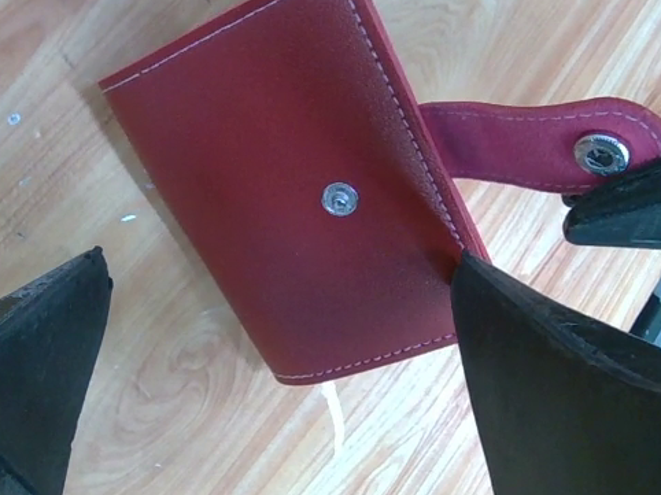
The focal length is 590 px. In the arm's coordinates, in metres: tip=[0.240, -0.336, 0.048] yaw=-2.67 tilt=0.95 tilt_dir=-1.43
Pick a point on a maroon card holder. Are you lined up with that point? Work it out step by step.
Maroon card holder: at (294, 150)
Spot straight below the gripper: (268, 262)
Offset right in the picture ≈ 0.000 m
Offset up in the picture ≈ 0.029 m
Picture right, in the arm's axes = (cos(yaw), sin(yaw)) = (cos(-2.67), sin(-2.67)) = (-0.891, -0.454)
Picture up, in the arm's axes = (-sin(yaw), cos(yaw)) = (0.454, -0.891)
Move = offset right × picture right + offset up × picture up = 0.000 × (-0.891, -0.454) + 0.029 × (0.454, -0.891) = (0.013, -0.026) m
Goal = tip + move = (0.240, -0.336) + (0.013, -0.026) = (0.253, -0.362) m
Length of the move = √(0.013² + (-0.026)²) = 0.029 m
Lined up (within 0.02 m)? 0.029 ≥ 0.02, so no
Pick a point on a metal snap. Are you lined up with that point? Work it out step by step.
Metal snap: at (601, 150)
Spot straight below the gripper: (268, 262)
Offset right in the picture ≈ 0.036 m
Offset up in the picture ≈ 0.028 m
Picture right, in the arm's axes = (cos(yaw), sin(yaw)) = (cos(-2.67), sin(-2.67)) = (-0.891, -0.454)
Picture up, in the arm's axes = (-sin(yaw), cos(yaw)) = (0.454, -0.891)
Move = offset right × picture right + offset up × picture up = 0.036 × (-0.891, -0.454) + 0.028 × (0.454, -0.891) = (-0.019, -0.041) m
Goal = tip + move = (0.240, -0.336) + (-0.019, -0.041) = (0.221, -0.377) m
Length of the move = √((-0.019)² + (-0.041)²) = 0.045 m
Lined up (within 0.02 m)? 0.045 ≥ 0.02, so no
